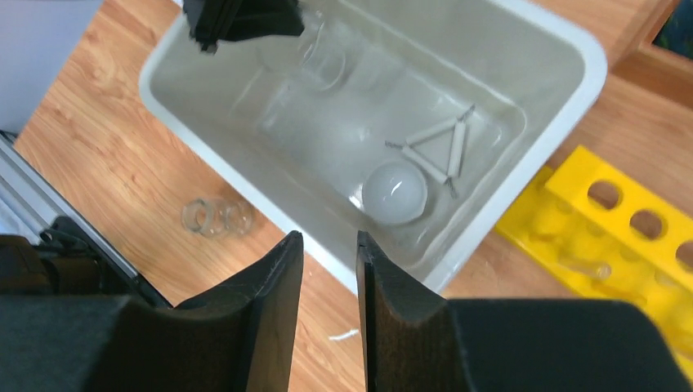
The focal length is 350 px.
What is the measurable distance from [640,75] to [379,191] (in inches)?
10.10

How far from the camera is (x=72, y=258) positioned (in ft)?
1.403

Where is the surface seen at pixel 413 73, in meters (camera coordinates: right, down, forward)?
(0.076, -0.130, 0.379)

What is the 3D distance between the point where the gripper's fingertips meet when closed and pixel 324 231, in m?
0.116

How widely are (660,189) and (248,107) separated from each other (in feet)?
1.383

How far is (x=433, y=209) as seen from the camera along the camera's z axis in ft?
1.180

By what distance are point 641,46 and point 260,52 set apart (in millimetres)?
349

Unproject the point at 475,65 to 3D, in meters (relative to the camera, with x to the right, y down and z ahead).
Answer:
(0.117, -0.113, 0.309)

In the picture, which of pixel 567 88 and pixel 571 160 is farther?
pixel 571 160

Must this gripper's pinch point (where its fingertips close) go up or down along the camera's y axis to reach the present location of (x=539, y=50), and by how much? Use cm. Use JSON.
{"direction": "up", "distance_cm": 11.7}

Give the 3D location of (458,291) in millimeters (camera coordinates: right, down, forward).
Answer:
(113, 96, 345)

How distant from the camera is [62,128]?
501mm

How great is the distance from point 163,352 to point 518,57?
28.9 cm

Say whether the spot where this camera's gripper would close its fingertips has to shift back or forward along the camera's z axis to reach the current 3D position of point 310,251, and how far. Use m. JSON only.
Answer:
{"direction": "forward", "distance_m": 0.085}

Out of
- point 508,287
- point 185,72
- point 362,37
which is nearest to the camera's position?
point 185,72

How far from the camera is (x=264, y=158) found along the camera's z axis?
37.8 cm

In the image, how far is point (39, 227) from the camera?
489 mm

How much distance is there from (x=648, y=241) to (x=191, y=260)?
1.429 feet

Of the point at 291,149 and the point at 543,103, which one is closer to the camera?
the point at 543,103

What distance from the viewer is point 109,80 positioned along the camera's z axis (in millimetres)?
489

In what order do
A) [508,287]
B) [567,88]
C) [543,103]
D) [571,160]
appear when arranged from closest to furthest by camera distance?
[567,88]
[571,160]
[543,103]
[508,287]

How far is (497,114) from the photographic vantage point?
1.149 ft

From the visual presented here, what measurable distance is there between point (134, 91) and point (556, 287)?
21.87 inches

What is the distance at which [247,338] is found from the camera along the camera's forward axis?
0.066 meters

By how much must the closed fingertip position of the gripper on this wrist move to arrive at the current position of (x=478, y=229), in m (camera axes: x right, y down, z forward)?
(0.091, 0.003, 0.071)

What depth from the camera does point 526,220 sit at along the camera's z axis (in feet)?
1.059

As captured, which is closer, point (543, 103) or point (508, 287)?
point (543, 103)
